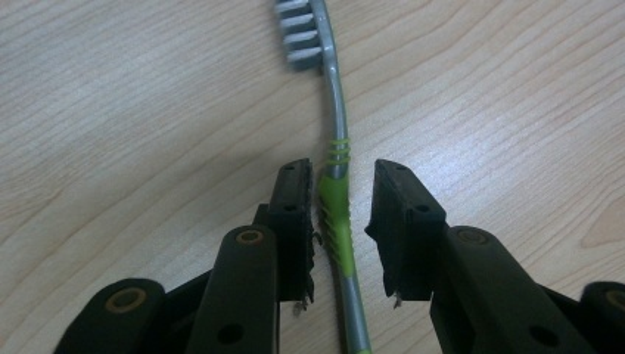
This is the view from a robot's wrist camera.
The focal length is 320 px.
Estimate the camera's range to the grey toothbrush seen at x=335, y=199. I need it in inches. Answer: 4.4 inches
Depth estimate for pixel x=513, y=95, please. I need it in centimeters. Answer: 13.4 centimeters
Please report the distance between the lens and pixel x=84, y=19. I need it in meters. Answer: 0.108 meters
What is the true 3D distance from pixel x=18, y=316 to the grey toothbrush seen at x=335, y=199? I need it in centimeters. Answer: 12.1 centimeters
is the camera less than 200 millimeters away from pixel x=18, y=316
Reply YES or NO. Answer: YES
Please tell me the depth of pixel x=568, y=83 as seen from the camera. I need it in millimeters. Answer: 137 millimeters
